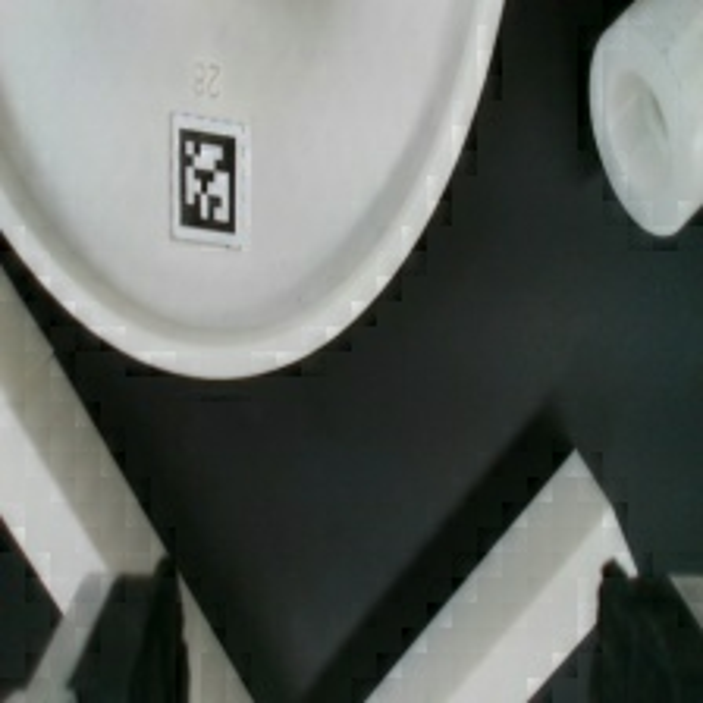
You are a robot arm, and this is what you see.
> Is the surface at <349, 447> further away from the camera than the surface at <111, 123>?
yep
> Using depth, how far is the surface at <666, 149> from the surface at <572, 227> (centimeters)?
3.7 cm
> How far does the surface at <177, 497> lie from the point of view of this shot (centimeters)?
20.3 cm
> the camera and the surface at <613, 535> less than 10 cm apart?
nope
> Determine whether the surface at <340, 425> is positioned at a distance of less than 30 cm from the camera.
yep
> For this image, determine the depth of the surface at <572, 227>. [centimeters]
19.3 cm
